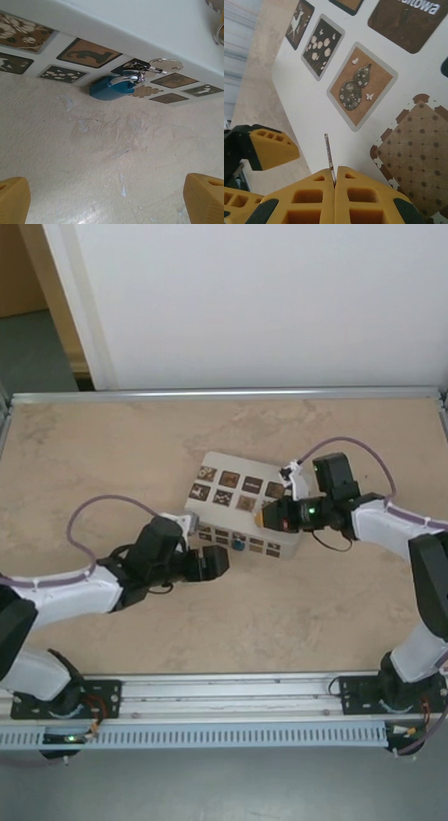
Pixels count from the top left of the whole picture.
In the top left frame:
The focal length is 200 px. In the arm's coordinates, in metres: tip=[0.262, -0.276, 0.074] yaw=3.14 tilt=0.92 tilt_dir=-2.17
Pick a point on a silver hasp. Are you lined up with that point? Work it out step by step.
Silver hasp: pixel (164, 65)
Going straight down, the gripper lands at: (54, 177)
Error right in the image ≈ 0.030 m
Error up in the image ≈ 0.063 m
Image right, in the arm's axes = (cos(yaw), sin(yaw)) = (cos(3.14), sin(3.14)) = (-1.000, 0.002)
Image up, in the arm's axes = (-sin(yaw), cos(yaw)) = (-0.002, -1.000)
Move = error right × image right + error up × image up = 0.030 × (-1.000, 0.002) + 0.063 × (-0.002, -1.000) = (-0.030, -0.063) m
New position = tip + move = (0.262, -0.276) + (-0.030, -0.063) = (0.232, -0.339) m
Length of the move = √((-0.030)² + (-0.063)²) = 0.070 m
Lined up (within 0.02 m)? 0.070 ≥ 0.02, so no
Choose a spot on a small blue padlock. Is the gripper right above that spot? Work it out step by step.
Small blue padlock: pixel (109, 87)
Going straight down, the gripper lands at: (54, 177)
Error right in the image ≈ 0.023 m
Error up in the image ≈ 0.061 m
Image right, in the arm's axes = (cos(yaw), sin(yaw)) = (cos(3.14), sin(3.14)) = (-1.000, 0.002)
Image up, in the arm's axes = (-sin(yaw), cos(yaw)) = (-0.002, -1.000)
Move = error right × image right + error up × image up = 0.023 × (-1.000, 0.002) + 0.061 × (-0.002, -1.000) = (-0.023, -0.061) m
New position = tip + move = (0.262, -0.276) + (-0.023, -0.061) = (0.239, -0.337) m
Length of the move = √((-0.023)² + (-0.061)²) = 0.065 m
Lined up (within 0.02 m)? 0.065 ≥ 0.02, so no
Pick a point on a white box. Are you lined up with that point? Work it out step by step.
White box: pixel (110, 22)
Going straight down, the gripper lands at: (54, 177)
Error right in the image ≈ -0.019 m (measured in the arm's xy plane; from this camera angle, the point appears right of the landing spot)
Error up in the image ≈ 0.061 m
Image right, in the arm's axes = (cos(yaw), sin(yaw)) = (cos(3.14), sin(3.14)) = (-1.000, 0.002)
Image up, in the arm's axes = (-sin(yaw), cos(yaw)) = (-0.002, -1.000)
Move = error right × image right + error up × image up = -0.019 × (-1.000, 0.002) + 0.061 × (-0.002, -1.000) = (0.019, -0.061) m
New position = tip + move = (0.262, -0.276) + (0.019, -0.061) = (0.281, -0.337) m
Length of the move = √(0.019² + (-0.061)²) = 0.064 m
Lined up (within 0.02 m)? 0.064 ≥ 0.02, so no
